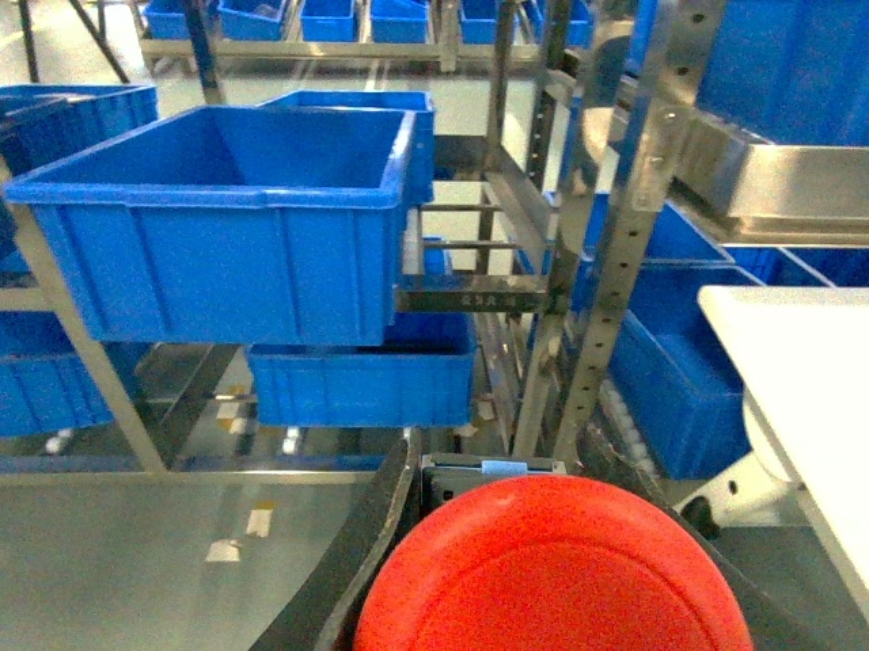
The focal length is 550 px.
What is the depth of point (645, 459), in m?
0.934
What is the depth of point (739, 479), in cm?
65.0
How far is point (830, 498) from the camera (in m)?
0.431
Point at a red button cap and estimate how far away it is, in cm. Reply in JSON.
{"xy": [549, 568], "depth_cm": 6.2}
